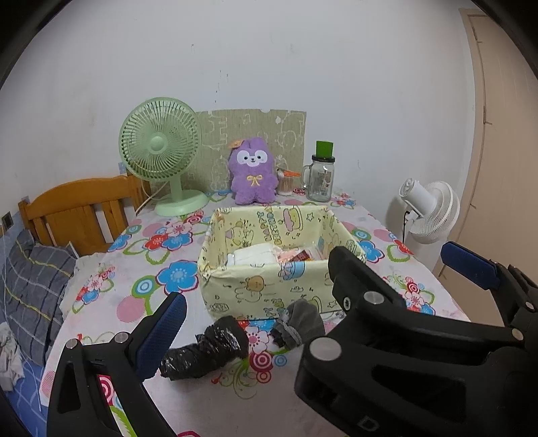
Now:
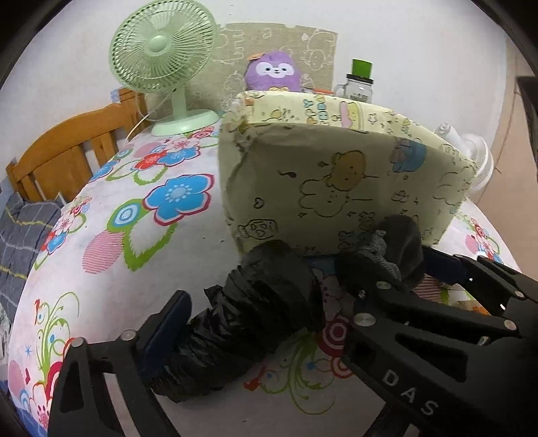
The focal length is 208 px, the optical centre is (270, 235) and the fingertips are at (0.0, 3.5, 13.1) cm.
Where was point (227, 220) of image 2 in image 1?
[204, 302]
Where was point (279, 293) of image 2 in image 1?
[227, 341]
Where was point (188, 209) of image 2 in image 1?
[185, 287]
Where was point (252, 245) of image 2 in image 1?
[218, 315]
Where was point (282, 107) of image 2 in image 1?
[242, 219]
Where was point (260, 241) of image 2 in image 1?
[221, 313]
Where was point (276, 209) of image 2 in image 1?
[226, 299]
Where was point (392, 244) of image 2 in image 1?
[293, 317]
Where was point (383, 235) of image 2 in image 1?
[286, 312]
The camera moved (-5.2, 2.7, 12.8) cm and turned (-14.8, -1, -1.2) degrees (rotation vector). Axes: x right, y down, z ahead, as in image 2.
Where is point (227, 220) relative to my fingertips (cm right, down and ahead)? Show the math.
Match in image 1: (204, 302)
Lens distortion: too large to triangulate
Estimated depth ≈ 12.1 cm
Right of the camera = (x − centre x) × depth ÷ focal length = (227 − 270) × 12.1 ÷ 208 = -2.5 cm
Down from the camera = (y − centre y) × depth ÷ focal length = (220 − 235) × 12.1 ÷ 208 = -0.9 cm
From the fingertips = (right, down, depth) − fingertips = (-2.5, -0.9, 12.1) − (0.0, 3.5, 13.1) = (-2.5, -4.4, -1.0) cm
Between the fingers? no
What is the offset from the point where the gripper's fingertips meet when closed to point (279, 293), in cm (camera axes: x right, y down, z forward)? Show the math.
Match in image 1: (227, 341)
Lens distortion: too large to triangulate
Estimated depth ≈ 9.5 cm
Right of the camera = (x − centre x) × depth ÷ focal length = (279 − 270) × 9.5 ÷ 208 = 0.4 cm
Down from the camera = (y − centre y) × depth ÷ focal length = (293 − 235) × 9.5 ÷ 208 = 2.6 cm
From the fingertips = (right, down, depth) − fingertips = (0.4, 2.6, 9.5) − (0.0, 3.5, 13.1) = (0.4, -0.9, -3.6) cm
Between the fingers? maybe
